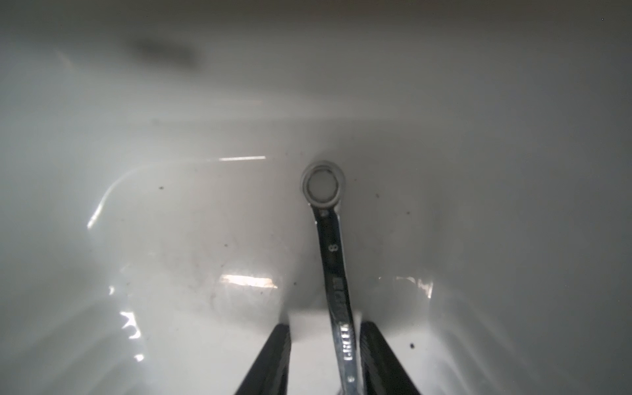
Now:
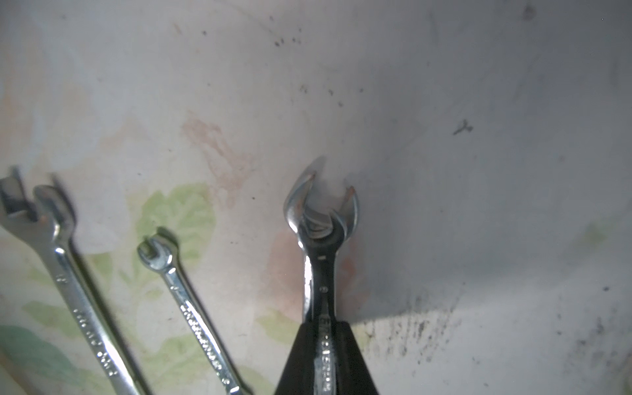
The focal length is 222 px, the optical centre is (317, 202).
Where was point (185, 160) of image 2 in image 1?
out of view
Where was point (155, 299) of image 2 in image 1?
out of view
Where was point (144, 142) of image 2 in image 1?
out of view
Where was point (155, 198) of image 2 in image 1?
out of view
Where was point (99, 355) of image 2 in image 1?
out of view
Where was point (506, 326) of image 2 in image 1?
out of view
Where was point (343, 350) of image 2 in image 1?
on the gripper
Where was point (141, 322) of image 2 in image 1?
out of view
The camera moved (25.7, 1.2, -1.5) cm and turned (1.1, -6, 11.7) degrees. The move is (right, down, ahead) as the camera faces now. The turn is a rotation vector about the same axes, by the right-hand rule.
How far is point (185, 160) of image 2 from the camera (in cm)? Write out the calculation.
In image 1: out of view, so can't triangulate
Depth ≈ 8.2 cm
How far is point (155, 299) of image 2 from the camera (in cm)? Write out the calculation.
In image 1: out of view, so can't triangulate
Depth ≈ 10.3 cm
